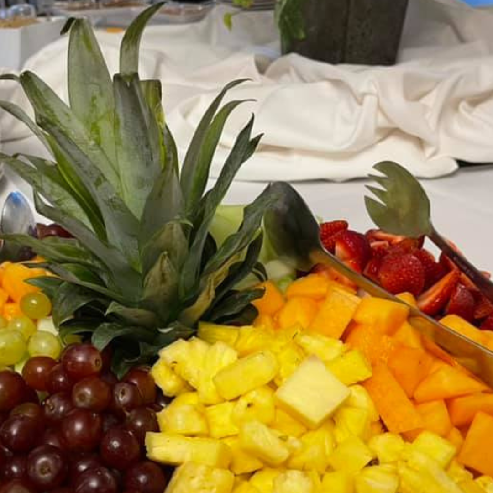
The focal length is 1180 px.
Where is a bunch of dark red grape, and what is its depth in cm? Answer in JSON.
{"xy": [54, 474], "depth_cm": 58.8}
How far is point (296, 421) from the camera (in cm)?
60.9
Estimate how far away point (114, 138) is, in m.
0.63
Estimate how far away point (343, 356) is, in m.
0.64
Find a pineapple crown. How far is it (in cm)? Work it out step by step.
Location: (133, 205)
Edge pixels: (71, 20), (180, 338)
Apparent span = √((180 - 71)² + (338 - 20)²) = 336 px
Actual span ≈ 18.6 cm
Depth = focal length · actual span / apparent span = 1180 · 18.6 / 336 = 65.3 cm
